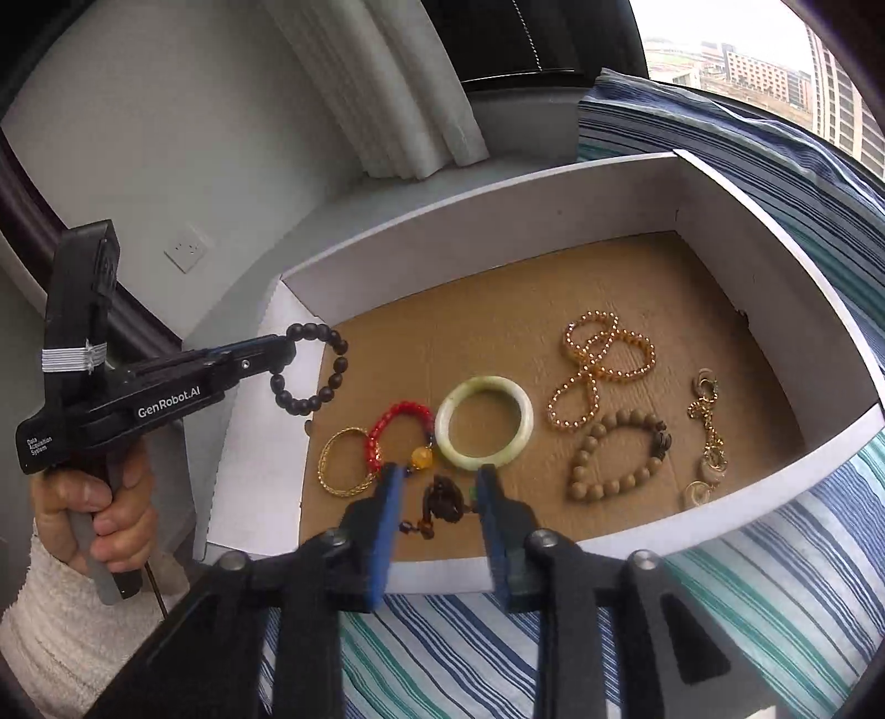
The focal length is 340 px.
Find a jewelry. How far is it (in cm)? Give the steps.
Location: (474, 385)
Endpoints: (435, 429), (532, 414)
Apparent size = √((532 − 435)² + (429 − 414)²) = 98 px
Real size ≈ 7.7 cm
Depth = focal length × real size ÷ apparent size = 340 × 7.7 ÷ 98 = 26.7 cm
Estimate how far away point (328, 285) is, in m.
0.365
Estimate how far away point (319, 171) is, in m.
0.718
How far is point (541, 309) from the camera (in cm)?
30.7
